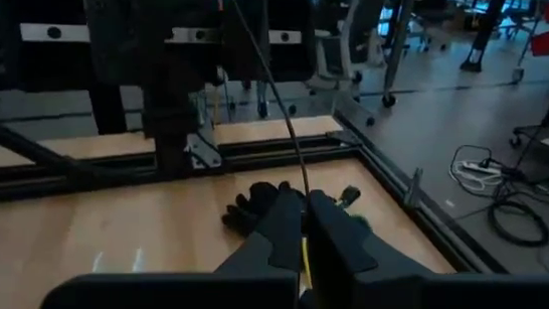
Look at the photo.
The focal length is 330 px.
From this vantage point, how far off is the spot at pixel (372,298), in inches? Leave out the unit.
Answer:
2.0
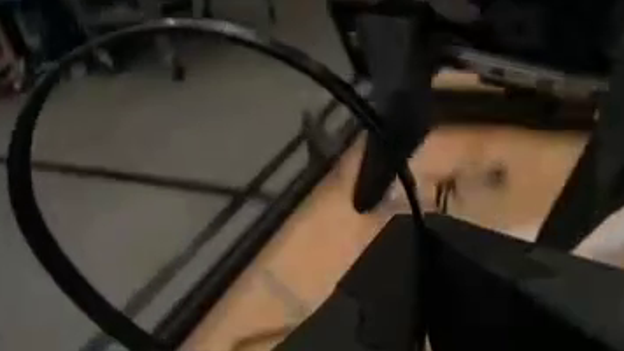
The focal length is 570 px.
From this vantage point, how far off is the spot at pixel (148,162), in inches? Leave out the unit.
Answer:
104.3
